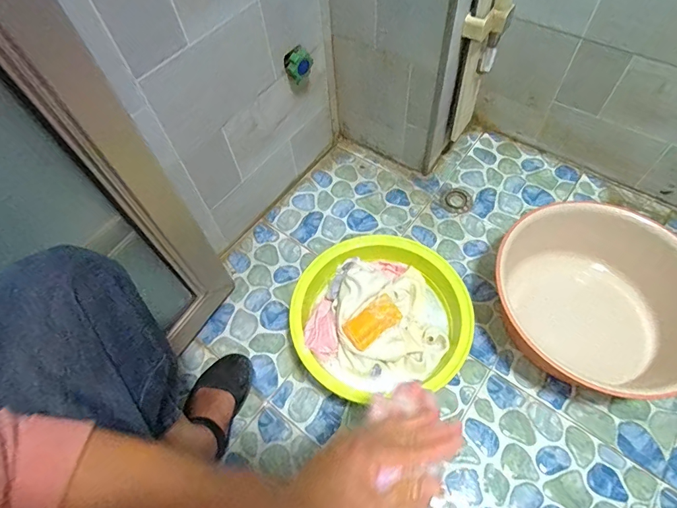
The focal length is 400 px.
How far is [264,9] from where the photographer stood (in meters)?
0.67

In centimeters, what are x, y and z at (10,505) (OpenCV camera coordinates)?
(-20.9, 16.1, 25.5)

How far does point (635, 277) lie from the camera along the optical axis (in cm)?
72.7

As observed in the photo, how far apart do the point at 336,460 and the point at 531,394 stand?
0.55 metres

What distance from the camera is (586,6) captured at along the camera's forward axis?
790mm

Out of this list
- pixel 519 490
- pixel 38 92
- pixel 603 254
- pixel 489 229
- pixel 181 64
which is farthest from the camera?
pixel 489 229

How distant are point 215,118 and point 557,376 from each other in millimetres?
744

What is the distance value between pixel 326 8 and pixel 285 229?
1.510ft

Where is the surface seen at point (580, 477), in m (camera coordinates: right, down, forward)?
(0.399, 0.367, 0.657)

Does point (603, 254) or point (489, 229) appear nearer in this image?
point (603, 254)

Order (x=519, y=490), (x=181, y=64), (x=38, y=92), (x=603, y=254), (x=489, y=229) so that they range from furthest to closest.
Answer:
(x=489, y=229) → (x=603, y=254) → (x=519, y=490) → (x=181, y=64) → (x=38, y=92)

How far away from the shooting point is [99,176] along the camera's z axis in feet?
1.50

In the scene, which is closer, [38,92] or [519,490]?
[38,92]

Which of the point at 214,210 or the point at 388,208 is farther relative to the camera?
the point at 388,208

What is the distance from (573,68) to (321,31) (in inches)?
21.72

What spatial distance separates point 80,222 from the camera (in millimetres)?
494

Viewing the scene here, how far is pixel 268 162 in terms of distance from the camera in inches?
34.99

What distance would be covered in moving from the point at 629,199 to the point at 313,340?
2.769 feet

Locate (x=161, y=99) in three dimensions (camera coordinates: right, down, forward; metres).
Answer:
(-0.261, -0.228, 0.592)

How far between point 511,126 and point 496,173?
13.2cm

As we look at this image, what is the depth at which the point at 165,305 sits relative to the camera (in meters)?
0.69

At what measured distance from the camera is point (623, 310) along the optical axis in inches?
29.02

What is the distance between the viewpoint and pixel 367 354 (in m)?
0.69
